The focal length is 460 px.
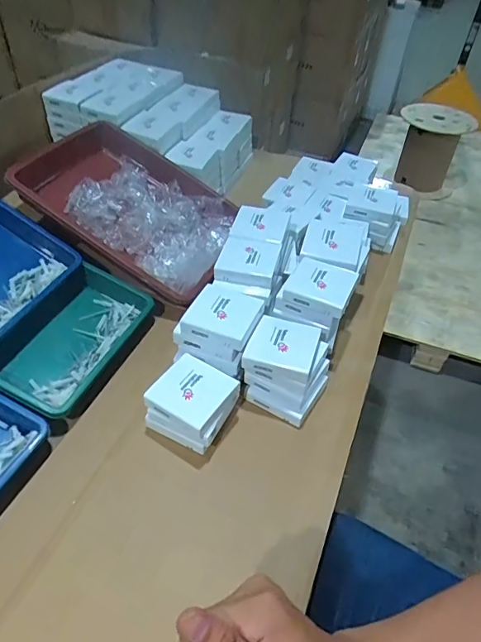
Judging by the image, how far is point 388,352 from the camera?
5.426 feet

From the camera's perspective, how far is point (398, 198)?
888 mm

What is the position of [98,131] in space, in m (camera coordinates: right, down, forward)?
(-0.259, -0.345, 0.843)

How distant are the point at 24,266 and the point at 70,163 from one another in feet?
0.966

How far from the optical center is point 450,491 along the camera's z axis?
1411 millimetres

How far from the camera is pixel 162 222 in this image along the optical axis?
78.9cm

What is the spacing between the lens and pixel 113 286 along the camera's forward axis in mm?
719

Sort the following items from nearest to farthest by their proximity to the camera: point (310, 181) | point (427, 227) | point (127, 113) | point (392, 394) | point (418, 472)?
point (127, 113) → point (310, 181) → point (418, 472) → point (392, 394) → point (427, 227)

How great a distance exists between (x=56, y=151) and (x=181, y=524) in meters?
0.704

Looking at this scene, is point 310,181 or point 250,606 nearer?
point 250,606

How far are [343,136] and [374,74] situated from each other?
58.6 centimetres

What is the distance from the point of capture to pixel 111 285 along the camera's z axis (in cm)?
71.9

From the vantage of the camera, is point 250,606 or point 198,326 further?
point 198,326

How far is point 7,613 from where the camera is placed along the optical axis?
49.6 cm

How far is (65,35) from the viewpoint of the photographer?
5.072 feet

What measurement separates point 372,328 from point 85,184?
533 mm

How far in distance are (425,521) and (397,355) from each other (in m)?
0.569

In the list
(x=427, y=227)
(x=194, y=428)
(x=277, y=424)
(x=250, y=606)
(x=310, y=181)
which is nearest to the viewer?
(x=250, y=606)

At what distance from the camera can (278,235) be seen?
2.373ft

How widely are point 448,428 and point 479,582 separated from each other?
1.359m

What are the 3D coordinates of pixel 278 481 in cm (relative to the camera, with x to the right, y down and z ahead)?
(4.5, 19.1, 55.3)

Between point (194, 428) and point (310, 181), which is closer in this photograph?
point (194, 428)

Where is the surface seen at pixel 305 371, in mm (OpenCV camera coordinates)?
(80, 61, 568)
